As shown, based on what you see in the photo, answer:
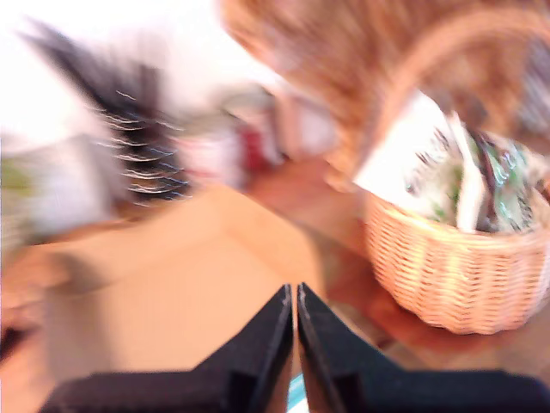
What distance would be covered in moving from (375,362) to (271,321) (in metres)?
0.030

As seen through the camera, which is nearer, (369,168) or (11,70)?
(369,168)

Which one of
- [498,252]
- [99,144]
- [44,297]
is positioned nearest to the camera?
[498,252]

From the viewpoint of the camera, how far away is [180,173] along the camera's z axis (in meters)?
0.595

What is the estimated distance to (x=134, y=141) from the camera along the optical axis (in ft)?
1.820

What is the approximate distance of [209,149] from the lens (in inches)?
22.03

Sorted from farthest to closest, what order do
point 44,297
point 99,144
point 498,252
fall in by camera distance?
point 99,144 → point 44,297 → point 498,252

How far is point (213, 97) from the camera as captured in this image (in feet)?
2.172

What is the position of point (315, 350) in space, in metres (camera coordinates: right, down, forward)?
(0.008, 0.032, 0.090)

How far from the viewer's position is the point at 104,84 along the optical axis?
52.1 centimetres

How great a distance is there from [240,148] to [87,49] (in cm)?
24.9

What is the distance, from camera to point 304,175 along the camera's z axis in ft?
2.155

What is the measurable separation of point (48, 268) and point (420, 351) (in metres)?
0.415

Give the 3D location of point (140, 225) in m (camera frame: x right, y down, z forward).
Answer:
(-0.175, 0.018, 0.486)

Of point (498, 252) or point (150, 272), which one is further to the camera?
point (150, 272)

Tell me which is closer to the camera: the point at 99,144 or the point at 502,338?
the point at 502,338

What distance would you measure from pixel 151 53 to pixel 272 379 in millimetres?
591

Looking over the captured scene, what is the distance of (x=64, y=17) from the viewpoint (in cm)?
50.4

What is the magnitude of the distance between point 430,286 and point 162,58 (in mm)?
496

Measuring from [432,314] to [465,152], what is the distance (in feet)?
0.494

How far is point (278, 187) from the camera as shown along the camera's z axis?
2.085ft

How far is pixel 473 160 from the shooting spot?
350mm

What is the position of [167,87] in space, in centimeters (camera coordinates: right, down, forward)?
(-17.9, -19.4, 61.2)
